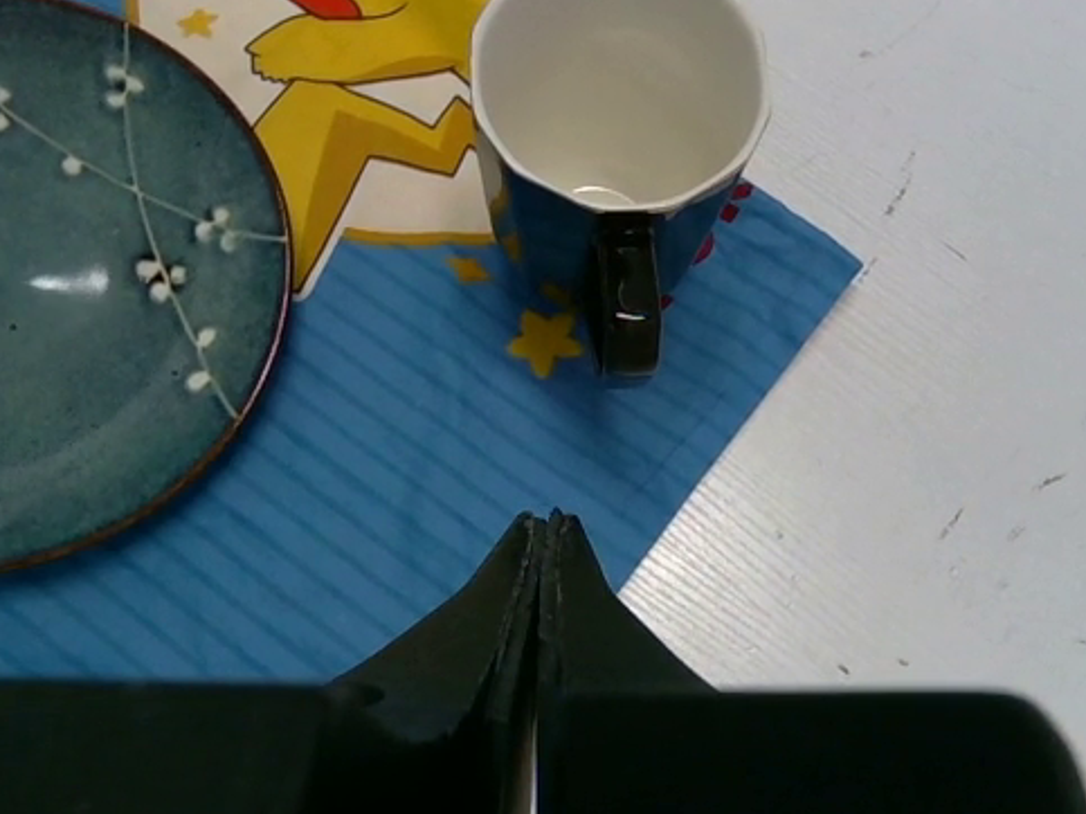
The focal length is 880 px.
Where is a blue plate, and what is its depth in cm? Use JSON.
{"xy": [73, 324], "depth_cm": 32.0}
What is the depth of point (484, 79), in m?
0.240
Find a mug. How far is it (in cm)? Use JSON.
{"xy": [617, 64], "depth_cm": 26.8}
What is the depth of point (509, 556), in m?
0.123
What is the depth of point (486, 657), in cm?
8.5
